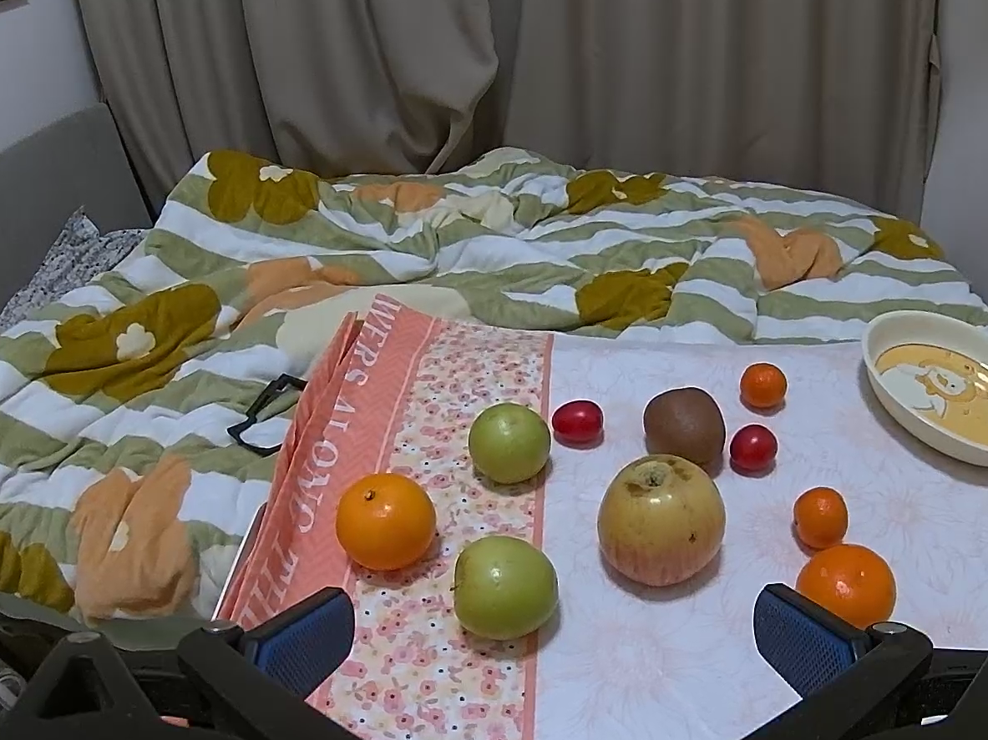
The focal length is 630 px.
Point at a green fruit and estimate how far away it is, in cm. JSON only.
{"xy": [504, 586], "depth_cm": 30.2}
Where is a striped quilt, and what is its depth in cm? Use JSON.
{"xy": [78, 473], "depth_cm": 68.4}
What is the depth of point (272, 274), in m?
0.942
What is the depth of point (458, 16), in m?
1.120
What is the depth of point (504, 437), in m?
0.389
